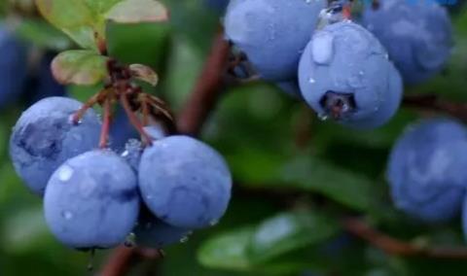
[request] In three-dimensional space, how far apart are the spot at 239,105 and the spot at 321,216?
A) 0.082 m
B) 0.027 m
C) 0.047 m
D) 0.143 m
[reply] C
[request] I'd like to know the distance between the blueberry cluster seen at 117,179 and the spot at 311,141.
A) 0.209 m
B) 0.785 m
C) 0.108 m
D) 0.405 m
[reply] C
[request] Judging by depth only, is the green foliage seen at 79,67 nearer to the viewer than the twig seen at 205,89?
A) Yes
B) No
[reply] A
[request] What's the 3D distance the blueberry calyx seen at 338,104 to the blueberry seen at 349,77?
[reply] 0.004 m
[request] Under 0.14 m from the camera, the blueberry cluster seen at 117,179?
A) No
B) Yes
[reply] A
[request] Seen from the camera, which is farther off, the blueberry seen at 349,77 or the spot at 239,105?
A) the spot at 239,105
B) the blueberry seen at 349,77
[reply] A
